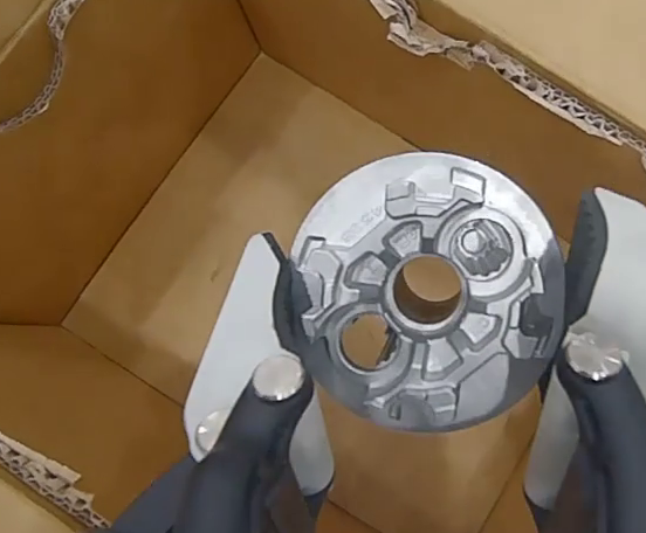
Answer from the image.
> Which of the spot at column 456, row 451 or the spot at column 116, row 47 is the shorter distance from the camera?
the spot at column 116, row 47
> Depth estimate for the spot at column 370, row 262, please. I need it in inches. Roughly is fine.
4 inches
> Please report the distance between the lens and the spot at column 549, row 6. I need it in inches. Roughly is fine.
8 inches
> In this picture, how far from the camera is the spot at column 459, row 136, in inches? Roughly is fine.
12 inches
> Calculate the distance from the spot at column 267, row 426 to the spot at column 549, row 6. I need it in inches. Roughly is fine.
8 inches
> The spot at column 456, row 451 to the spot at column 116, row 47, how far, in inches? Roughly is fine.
11 inches
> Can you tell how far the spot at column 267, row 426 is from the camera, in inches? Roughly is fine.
3 inches
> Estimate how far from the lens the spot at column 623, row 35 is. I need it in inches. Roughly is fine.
8 inches
